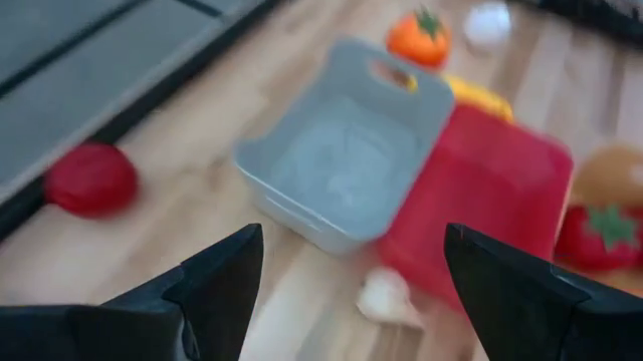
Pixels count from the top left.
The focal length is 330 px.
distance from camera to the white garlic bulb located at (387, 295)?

25.8 cm.

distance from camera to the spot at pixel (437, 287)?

26.7 cm.

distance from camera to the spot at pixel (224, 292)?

7.6 cm.

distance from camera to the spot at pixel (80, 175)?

26.1 cm.

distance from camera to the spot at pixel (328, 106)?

38.8 cm.

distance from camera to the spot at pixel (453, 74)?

44.3 cm.

